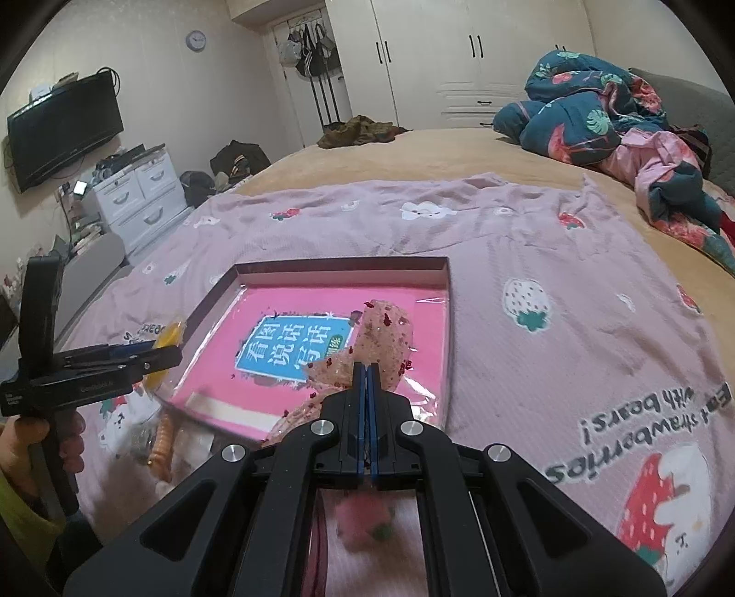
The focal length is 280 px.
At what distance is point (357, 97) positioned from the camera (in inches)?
81.97

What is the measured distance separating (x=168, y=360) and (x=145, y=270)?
1.674 feet

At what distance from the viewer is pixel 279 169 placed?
109.2cm

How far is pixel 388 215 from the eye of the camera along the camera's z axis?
1.566ft

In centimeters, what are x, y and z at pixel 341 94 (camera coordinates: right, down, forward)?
(-27.2, -233.2, 255.2)

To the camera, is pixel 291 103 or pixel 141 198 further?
pixel 291 103

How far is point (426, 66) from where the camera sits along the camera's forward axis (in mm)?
1741

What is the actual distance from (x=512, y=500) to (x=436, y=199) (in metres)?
0.505

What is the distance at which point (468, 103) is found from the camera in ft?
6.159

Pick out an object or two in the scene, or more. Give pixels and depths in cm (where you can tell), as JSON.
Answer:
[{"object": "bundled blue floral quilt", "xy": [597, 120]}, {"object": "shallow cardboard box", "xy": [448, 322]}, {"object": "sheer pink glitter bow", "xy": [384, 340], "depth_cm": 13.9}, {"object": "orange ribbed hair clip", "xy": [162, 448], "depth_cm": 19.4}]

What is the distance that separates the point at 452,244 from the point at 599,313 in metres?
0.221

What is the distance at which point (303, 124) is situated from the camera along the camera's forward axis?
9.494ft

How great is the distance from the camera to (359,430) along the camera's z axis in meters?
0.082

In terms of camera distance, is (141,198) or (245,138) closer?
(141,198)

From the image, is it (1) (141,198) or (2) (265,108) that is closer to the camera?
(1) (141,198)

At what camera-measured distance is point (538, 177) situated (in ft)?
1.939

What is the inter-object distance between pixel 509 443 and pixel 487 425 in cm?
2.4

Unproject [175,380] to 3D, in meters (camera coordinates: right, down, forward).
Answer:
(-0.231, 0.095, 0.277)
